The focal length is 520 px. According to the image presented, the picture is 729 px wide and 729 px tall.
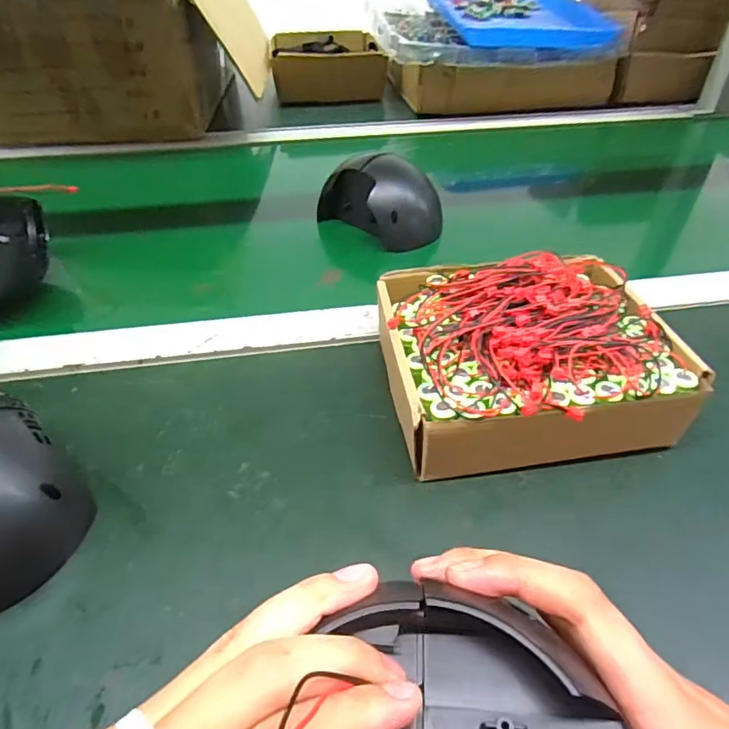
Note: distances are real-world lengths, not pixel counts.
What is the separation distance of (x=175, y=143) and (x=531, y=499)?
668 mm

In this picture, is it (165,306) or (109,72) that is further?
(165,306)

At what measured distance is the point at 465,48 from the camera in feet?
2.39

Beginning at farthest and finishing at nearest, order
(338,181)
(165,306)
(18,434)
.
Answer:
1. (165,306)
2. (338,181)
3. (18,434)

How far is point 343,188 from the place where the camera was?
50.8 cm

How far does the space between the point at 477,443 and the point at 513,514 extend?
0.05 meters

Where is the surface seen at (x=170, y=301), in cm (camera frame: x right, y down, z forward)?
(-35.0, -11.4, 93.1)

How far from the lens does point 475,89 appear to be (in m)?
0.76

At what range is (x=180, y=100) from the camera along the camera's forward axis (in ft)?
2.22

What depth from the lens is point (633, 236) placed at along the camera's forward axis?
0.93 meters

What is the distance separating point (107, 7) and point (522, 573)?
73.0 centimetres

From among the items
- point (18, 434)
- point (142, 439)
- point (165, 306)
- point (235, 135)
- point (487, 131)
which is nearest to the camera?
point (18, 434)

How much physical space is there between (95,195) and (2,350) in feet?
1.59

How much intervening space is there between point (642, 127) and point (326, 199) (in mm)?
615

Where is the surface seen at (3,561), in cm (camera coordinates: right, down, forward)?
(-17.5, 9.5, 24.9)

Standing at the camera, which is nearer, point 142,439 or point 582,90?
point 142,439

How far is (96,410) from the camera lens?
0.34 m

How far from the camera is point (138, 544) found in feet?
0.90

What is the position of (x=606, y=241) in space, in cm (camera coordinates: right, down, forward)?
(44.7, -22.7, 95.0)

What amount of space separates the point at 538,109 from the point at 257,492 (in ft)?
2.55

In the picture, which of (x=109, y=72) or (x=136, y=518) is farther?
(x=109, y=72)

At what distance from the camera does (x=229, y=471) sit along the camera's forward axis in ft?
1.00

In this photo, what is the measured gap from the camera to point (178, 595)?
10.02 inches
